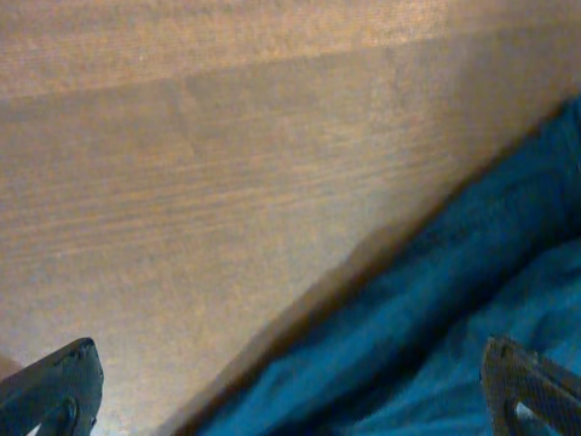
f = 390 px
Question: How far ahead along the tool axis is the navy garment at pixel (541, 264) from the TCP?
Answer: About 18.8cm.

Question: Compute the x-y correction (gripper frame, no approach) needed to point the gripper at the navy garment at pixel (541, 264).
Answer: Shift 19.4cm right and 9.4cm down.

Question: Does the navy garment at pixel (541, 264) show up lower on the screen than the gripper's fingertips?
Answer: No.

